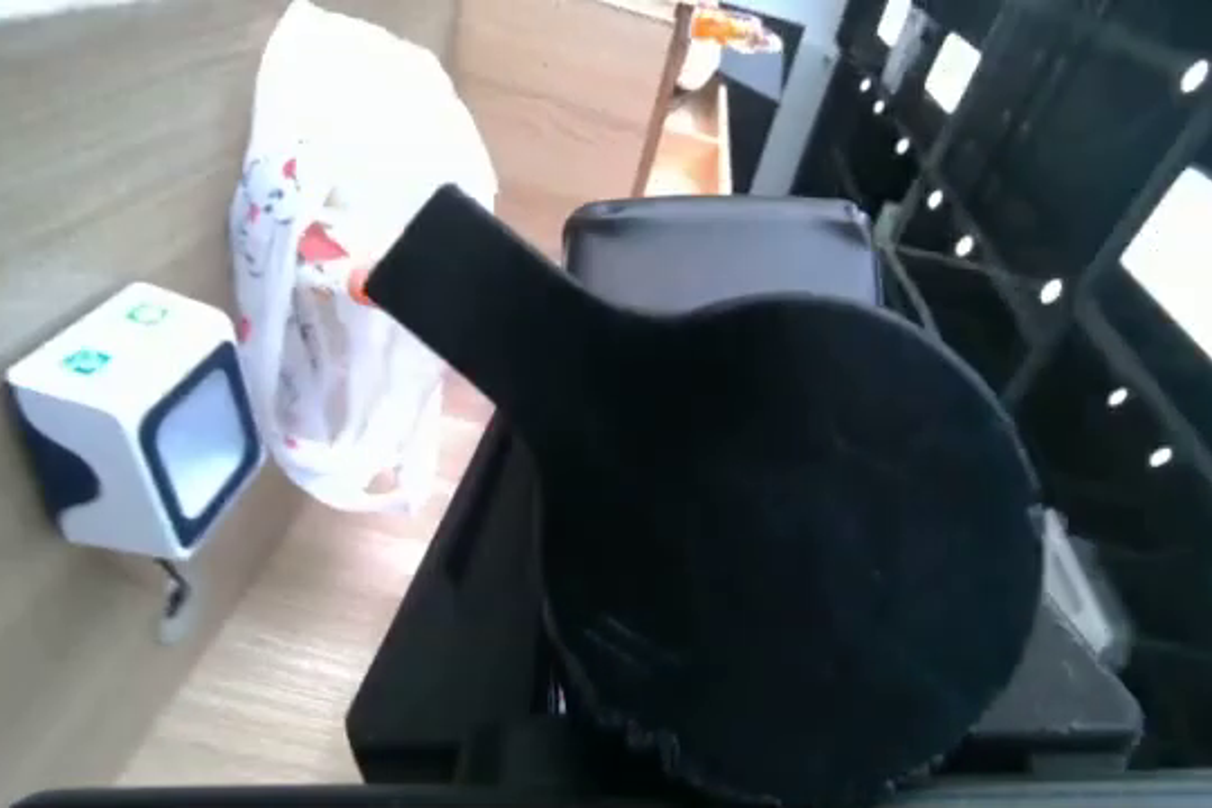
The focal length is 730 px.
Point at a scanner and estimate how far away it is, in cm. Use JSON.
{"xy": [138, 438], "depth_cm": 33.9}
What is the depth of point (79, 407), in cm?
32.7
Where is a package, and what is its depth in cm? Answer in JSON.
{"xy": [351, 191], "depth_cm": 52.7}
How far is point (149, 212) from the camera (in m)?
0.40
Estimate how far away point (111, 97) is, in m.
0.35
